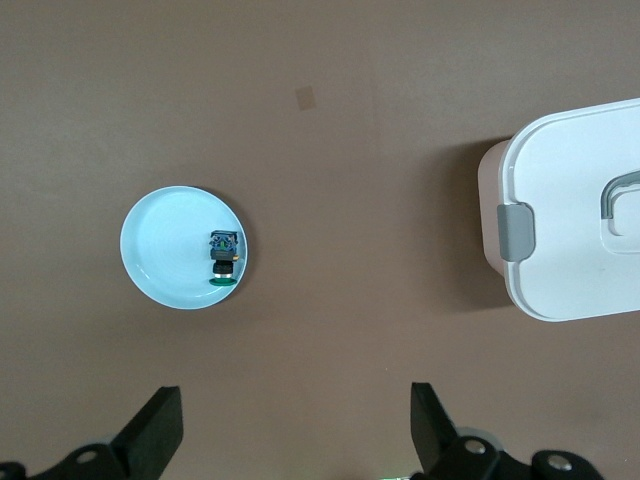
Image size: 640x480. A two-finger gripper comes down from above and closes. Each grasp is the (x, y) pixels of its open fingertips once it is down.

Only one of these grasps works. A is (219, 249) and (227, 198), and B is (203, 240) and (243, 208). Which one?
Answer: B

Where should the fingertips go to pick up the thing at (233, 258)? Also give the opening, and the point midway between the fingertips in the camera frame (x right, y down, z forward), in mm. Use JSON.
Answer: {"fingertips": [[207, 255], [250, 273]], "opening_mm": 68, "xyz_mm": [-141, 30, 580]}

